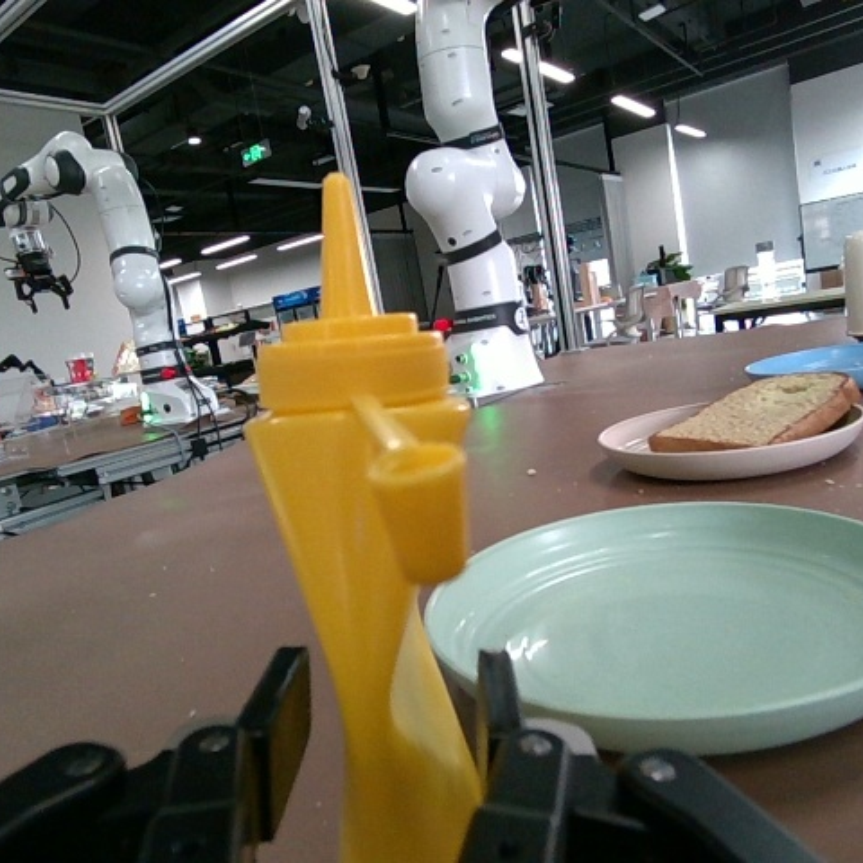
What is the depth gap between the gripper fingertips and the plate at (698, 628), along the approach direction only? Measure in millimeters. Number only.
116
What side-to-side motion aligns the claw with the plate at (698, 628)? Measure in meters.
right: 0.117
